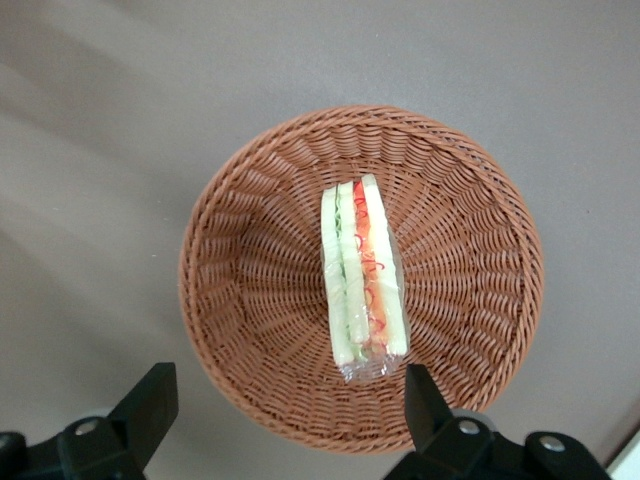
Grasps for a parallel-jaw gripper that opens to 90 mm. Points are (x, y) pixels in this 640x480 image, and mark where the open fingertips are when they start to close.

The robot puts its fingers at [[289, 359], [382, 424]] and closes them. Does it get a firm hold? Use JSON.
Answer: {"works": false, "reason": "misses"}

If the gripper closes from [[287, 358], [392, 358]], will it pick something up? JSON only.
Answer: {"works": false, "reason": "off_balance"}

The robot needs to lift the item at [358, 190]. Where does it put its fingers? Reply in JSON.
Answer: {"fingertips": [[307, 311], [424, 282]]}

